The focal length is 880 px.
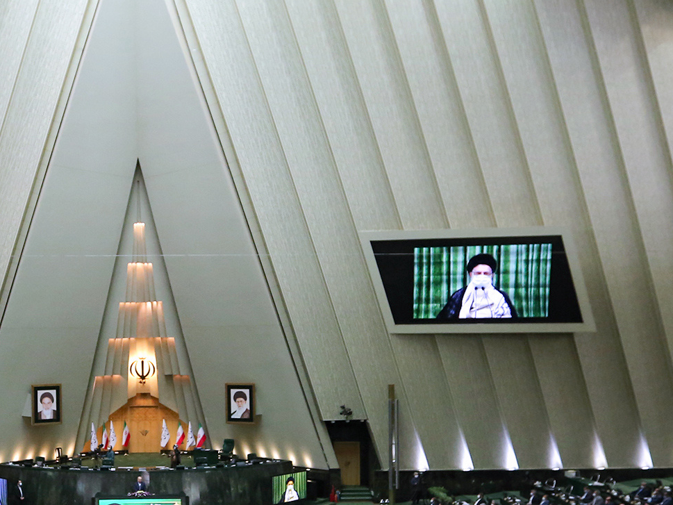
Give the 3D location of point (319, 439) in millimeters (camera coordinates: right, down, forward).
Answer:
(-583, 5662, 26800)

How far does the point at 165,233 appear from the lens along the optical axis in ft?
90.9

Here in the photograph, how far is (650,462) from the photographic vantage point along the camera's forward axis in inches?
1067

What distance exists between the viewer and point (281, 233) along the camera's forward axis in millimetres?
25266

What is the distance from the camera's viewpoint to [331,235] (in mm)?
25134

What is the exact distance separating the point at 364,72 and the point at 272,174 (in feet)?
12.1

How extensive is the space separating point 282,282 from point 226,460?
5.64m

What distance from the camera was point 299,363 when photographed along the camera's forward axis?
26.2 meters

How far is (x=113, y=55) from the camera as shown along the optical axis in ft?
80.6

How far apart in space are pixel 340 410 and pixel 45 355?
365 inches

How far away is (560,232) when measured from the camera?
24.7 m

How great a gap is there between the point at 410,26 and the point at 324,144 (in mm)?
3651

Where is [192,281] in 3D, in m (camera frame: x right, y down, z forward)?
(-4.53, 0.91, 27.32)

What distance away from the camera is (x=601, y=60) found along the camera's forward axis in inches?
896

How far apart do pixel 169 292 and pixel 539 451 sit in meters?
12.3

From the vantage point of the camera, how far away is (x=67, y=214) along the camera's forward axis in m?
25.0

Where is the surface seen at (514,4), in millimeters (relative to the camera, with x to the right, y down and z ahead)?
(3864, -5616, 22291)

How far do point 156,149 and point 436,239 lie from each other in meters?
8.55
